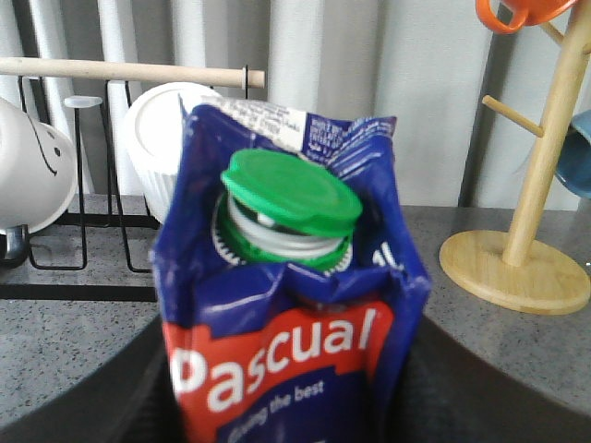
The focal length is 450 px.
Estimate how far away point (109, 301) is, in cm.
36.5
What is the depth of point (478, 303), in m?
0.404
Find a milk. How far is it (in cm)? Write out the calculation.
Pixel: (285, 314)
Edges: (152, 270), (425, 270)
Size in pixels = 425 − 152 = 273 px
Actual size ≈ 4.5 cm
Depth = focal length × actual size ÷ size in pixels = 450 × 4.5 ÷ 273 = 7.4 cm
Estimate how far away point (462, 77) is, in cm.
48.0
